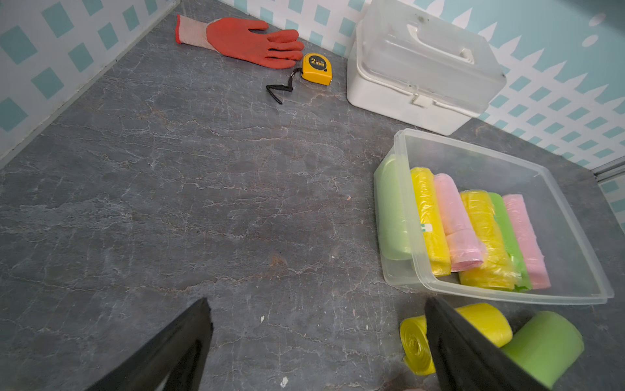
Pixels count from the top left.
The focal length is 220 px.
Prompt: what correction lines the end effector up with the green roll at column 545, row 346? horizontal and vertical
Report lengths in metres. Count right and down as positive.
Response: (0.300, 0.211)

Prompt: Please say distance from gripper finger tip until the yellow roll at column 435, row 238. Report lengths in metres.
Response: 0.254

Prompt: How far must the fingertips go to be at the pink roll at column 513, row 200? Report lengths in metres.
Response: 0.446

Prompt: What distance separates the green roll at column 545, row 346 from the camera? Report lengths in metres.
Response: 0.284

